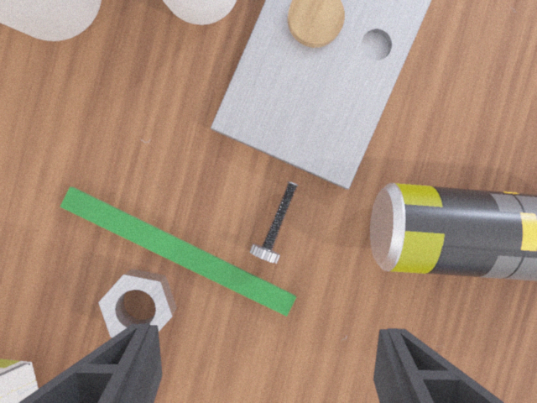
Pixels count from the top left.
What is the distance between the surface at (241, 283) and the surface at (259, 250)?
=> 0.028 m
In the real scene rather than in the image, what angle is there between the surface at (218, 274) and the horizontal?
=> 0 deg
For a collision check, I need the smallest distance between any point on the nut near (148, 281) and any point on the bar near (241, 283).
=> 0.011 m
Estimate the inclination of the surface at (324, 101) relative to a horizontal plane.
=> 0 deg
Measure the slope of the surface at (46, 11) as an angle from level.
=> 83 deg
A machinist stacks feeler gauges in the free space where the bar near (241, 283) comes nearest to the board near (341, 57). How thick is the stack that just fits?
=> 0.072 m
